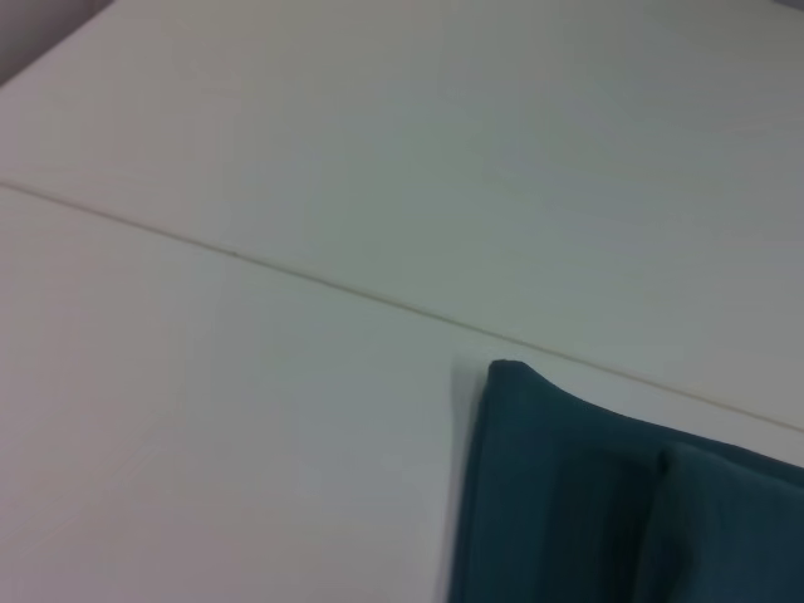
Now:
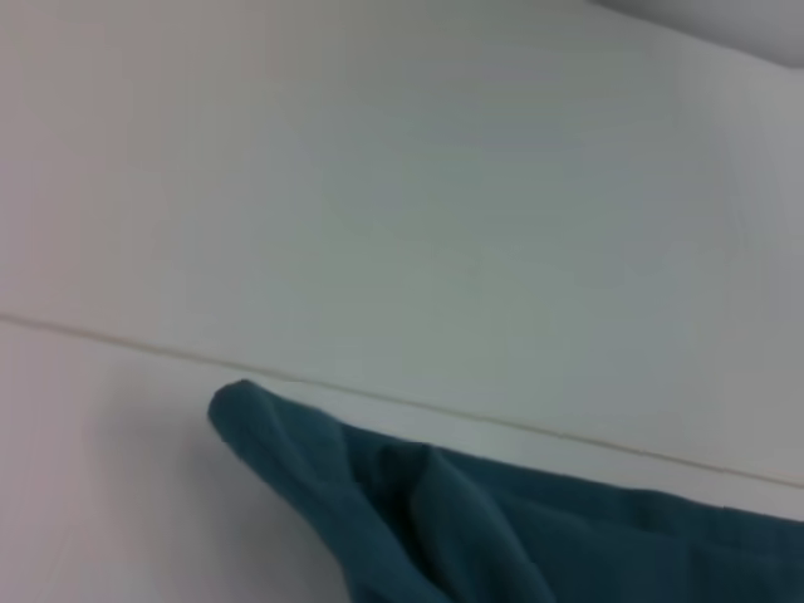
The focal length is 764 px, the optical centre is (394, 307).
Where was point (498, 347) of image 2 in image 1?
[784, 354]
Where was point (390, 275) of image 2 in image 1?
[665, 273]
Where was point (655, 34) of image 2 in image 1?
out of view
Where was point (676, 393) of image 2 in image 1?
out of view
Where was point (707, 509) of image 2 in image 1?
out of view
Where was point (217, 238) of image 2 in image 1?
[499, 225]
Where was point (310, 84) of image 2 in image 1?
[564, 85]
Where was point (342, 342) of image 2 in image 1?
[627, 334]
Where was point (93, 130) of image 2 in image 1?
[380, 120]
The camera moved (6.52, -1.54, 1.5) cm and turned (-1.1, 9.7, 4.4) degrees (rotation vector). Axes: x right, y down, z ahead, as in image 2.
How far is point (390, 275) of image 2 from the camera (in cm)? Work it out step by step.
In image 1: (665, 273)
Lens distortion: small
Without the rotation = (665, 273) rotated by (1.1, -9.7, -4.4) degrees = (523, 245)
Parallax in x = 523 - 390 = 133 px
Pixels from centre = 523 - 394 = 129 px
Depth = (focal length * move right - pixels from centre * move ahead) / parallax = (764 * 6.52 - 129 * 1.5) / 133 = (4981.28 - 193.5) / 133 = 4787.78 / 133 = 36.0 cm
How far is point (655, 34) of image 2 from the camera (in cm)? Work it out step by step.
In image 1: out of view, so can't triangulate
Depth: about 76.0 cm
